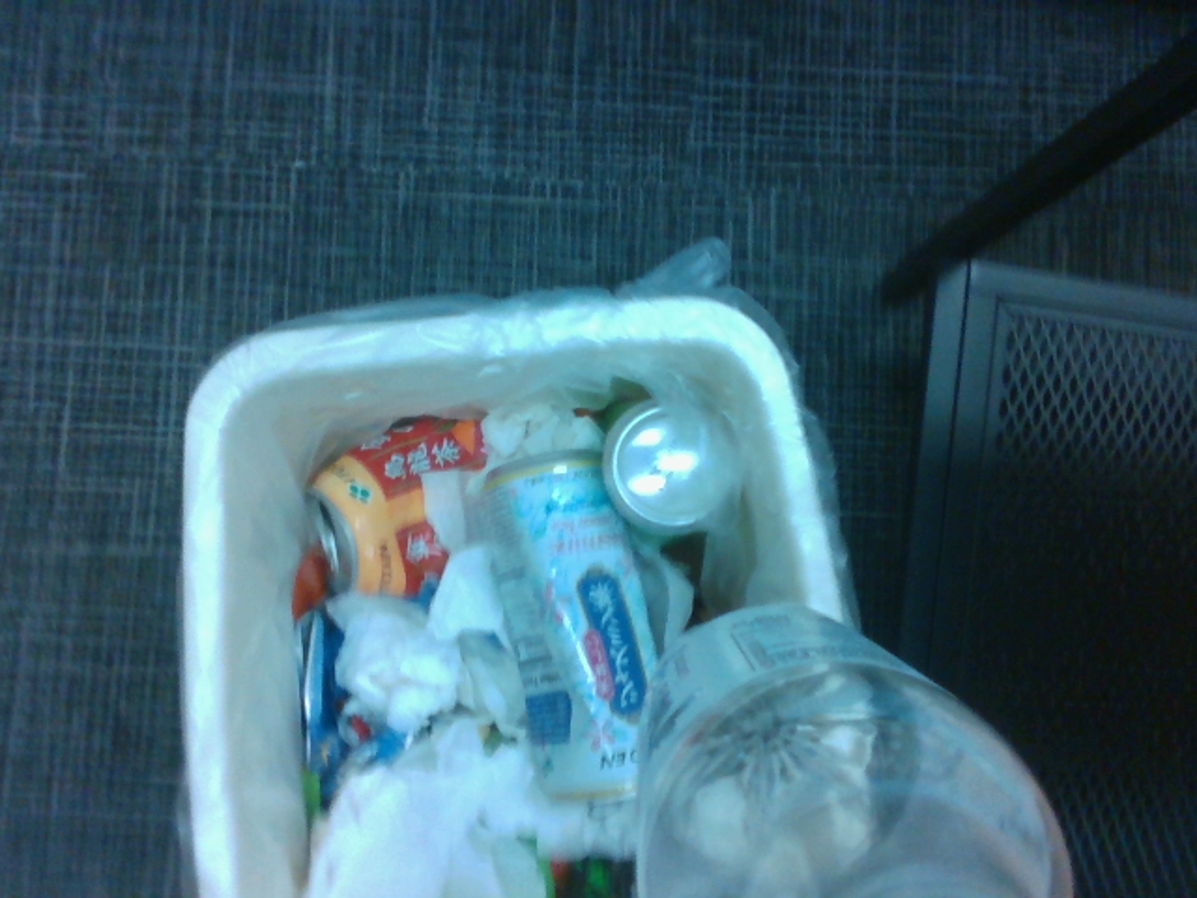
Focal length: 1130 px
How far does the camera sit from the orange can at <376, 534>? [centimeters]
Depth: 50.7 cm.
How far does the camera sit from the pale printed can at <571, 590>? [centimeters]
Depth: 48.1 cm.
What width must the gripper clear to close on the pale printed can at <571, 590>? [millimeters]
Probably around 60 mm.
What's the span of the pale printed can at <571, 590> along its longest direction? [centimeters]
That's around 14.5 cm.
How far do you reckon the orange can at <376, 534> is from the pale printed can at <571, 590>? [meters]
Close to 0.094 m.
